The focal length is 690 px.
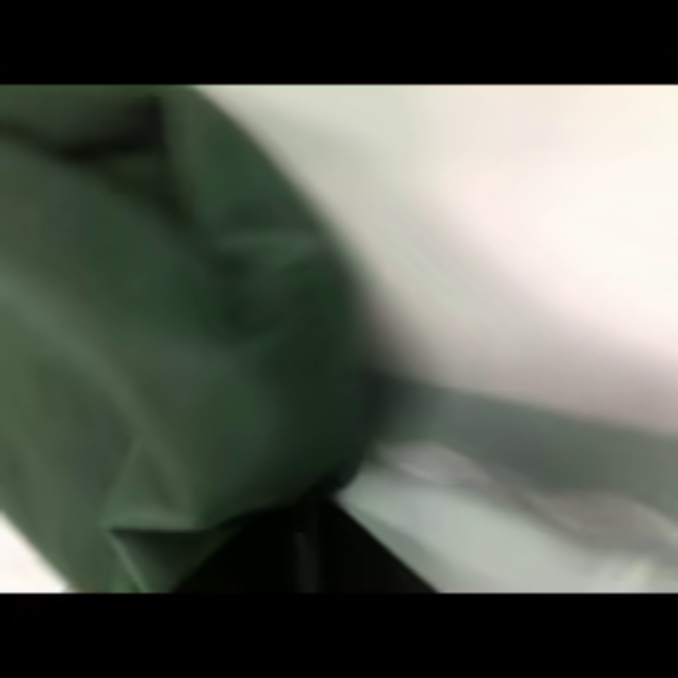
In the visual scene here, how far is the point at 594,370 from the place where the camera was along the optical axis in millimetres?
109

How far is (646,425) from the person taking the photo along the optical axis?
0.107 metres

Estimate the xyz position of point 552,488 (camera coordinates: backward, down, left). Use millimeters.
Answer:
(-127, 20, -47)

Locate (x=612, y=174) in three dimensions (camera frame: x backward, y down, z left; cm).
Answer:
(-9.2, -2.7, -4.2)

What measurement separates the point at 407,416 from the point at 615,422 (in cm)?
4.3

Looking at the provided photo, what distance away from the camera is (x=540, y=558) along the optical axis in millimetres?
137

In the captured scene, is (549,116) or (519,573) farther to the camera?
(519,573)

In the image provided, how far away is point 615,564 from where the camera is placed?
0.125 metres

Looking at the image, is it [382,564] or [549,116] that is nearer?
[549,116]

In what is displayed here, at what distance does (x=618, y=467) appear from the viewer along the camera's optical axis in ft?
0.375

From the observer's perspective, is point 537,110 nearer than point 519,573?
Yes

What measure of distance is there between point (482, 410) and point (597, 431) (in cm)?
2.1

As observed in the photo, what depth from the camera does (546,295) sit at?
10.8 cm

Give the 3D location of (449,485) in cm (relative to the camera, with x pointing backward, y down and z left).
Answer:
(-14.6, 2.3, -3.3)

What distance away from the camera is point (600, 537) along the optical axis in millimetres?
124

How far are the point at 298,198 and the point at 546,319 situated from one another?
4.9cm

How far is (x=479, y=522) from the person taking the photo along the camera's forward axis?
145 mm

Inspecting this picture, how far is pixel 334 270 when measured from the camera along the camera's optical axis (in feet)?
0.438

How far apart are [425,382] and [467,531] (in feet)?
0.120
